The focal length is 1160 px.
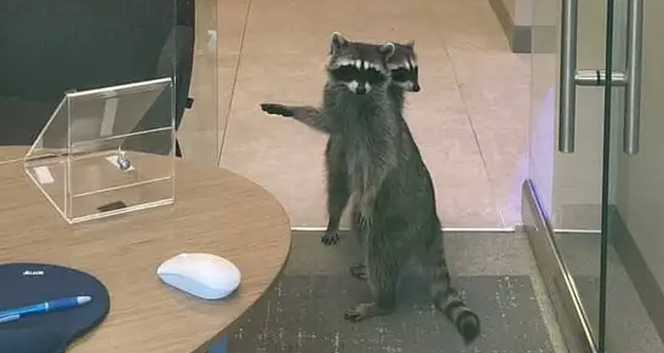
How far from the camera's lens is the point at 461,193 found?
11.2ft

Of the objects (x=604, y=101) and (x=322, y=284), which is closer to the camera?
(x=604, y=101)

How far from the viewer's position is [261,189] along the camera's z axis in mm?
1580

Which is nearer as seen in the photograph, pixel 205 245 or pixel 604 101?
pixel 205 245

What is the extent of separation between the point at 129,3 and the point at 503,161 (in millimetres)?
1350

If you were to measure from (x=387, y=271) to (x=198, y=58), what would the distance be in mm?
869

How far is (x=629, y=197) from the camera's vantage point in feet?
9.20

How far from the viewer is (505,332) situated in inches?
104

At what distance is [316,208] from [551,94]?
770 mm

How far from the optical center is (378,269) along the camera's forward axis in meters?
2.67

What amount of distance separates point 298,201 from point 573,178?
0.93 m

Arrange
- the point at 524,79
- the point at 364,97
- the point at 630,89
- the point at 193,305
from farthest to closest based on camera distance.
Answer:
the point at 524,79, the point at 364,97, the point at 630,89, the point at 193,305

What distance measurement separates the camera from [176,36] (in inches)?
108

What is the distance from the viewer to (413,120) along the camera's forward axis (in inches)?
153

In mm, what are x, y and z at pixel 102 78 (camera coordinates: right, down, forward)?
(-550, -235, 2795)

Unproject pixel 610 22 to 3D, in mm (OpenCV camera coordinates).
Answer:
(526, -291, 2192)

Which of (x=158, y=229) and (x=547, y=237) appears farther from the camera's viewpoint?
(x=547, y=237)

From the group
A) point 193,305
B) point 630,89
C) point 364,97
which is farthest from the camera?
point 364,97

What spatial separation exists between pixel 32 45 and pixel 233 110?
124 centimetres

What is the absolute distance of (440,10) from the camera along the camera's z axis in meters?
5.07

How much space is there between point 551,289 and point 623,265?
19 centimetres

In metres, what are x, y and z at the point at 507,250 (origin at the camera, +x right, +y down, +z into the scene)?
(0.46, 0.20, 3.06)

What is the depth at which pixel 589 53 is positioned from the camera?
7.77 ft
